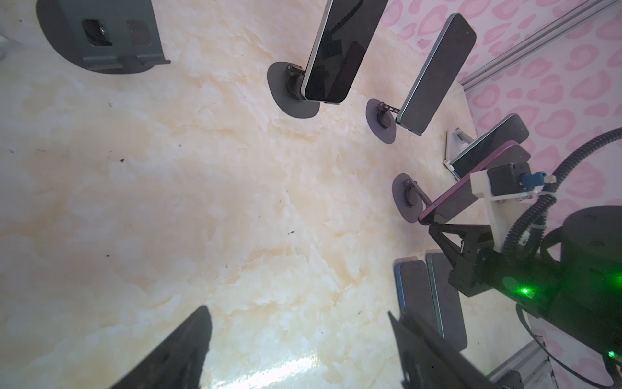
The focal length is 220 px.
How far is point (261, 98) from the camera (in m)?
0.278
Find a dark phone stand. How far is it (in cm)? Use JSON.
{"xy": [411, 197], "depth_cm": 39.4}
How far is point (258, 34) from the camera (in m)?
0.302
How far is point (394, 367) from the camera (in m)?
0.284
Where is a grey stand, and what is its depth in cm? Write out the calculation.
Position in the image: (286, 75)
Opposite edges: (277, 62), (305, 118)
Size in the image = sqrt((305 - 277)^2 + (118 - 62)^2) = 63 px
Actual size ≈ 8.3 cm
Distance = focal length * actual size / size in the image = 220 * 8.3 / 63 = 29.0 cm
